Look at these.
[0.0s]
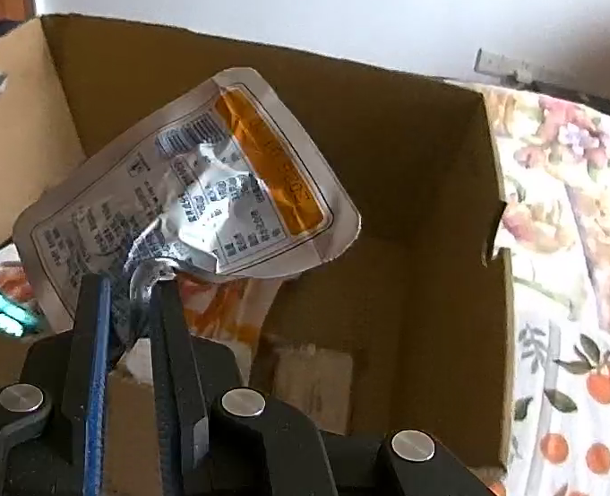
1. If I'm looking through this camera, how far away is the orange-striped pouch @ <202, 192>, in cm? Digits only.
13.1
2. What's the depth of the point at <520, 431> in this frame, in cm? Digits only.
29.0
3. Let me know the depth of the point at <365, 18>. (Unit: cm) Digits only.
184.8
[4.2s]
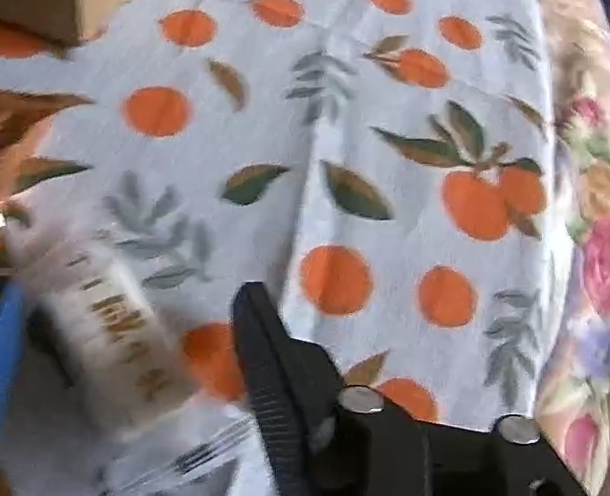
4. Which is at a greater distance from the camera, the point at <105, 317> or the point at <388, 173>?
point at <388, 173>
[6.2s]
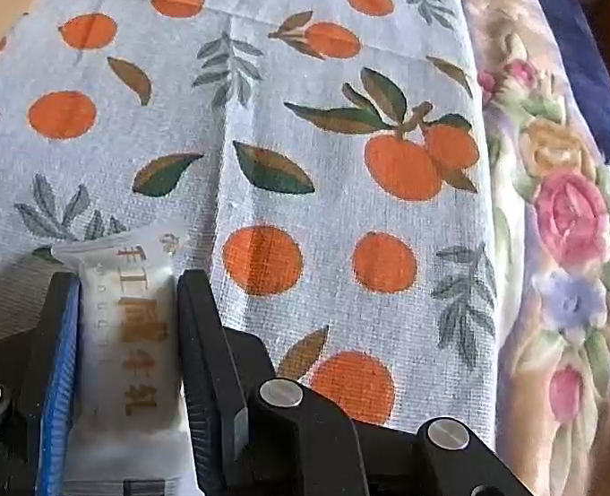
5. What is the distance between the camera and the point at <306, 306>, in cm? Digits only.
13.8
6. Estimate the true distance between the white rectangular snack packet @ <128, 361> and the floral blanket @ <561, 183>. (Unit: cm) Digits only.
57.1
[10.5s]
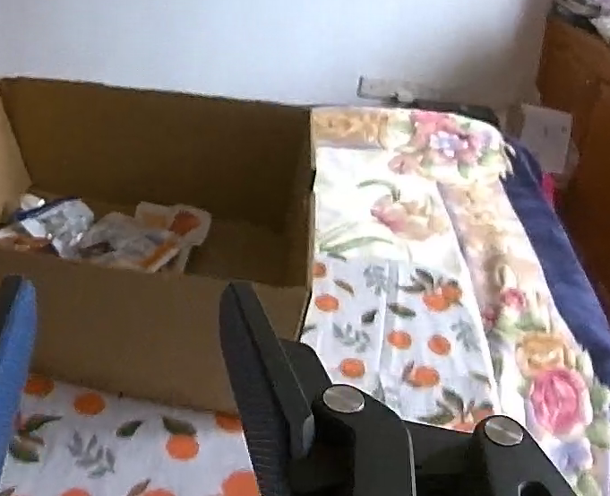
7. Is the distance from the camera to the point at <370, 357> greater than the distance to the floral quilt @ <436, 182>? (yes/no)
no
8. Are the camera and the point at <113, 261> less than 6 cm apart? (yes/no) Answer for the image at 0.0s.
no
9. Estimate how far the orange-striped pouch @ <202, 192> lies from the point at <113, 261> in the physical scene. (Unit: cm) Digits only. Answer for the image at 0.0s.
2.7
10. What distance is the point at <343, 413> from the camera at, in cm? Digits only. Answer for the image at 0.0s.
26.5
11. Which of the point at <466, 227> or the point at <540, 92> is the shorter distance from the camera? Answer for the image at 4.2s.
point at <466, 227>
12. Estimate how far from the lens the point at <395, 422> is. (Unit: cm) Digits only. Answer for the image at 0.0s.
26.9
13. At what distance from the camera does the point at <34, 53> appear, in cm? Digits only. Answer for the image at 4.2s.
16.1
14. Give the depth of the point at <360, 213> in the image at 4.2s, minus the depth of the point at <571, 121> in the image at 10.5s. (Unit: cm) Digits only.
-166.3
